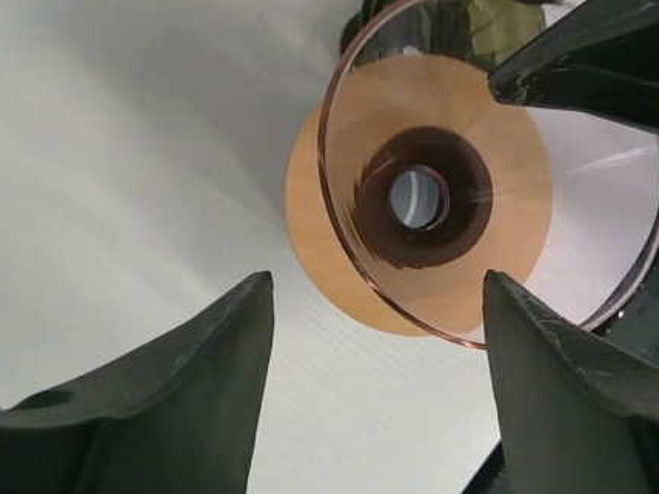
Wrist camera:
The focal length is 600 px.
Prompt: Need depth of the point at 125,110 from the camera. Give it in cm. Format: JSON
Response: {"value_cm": 36.4}

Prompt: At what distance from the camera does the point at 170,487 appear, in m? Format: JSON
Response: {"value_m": 0.081}

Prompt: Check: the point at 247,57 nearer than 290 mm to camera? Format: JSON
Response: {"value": false}

